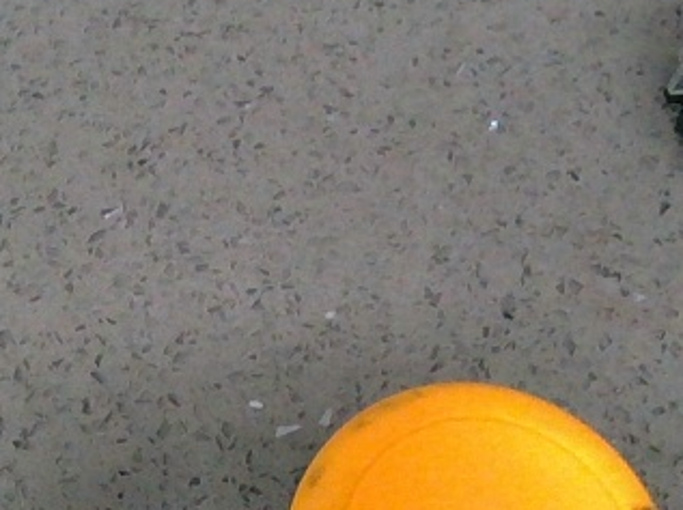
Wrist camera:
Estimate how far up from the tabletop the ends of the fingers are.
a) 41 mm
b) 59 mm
b
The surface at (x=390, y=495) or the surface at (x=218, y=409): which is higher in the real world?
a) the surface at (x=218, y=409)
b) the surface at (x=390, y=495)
b
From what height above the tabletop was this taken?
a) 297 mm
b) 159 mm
b
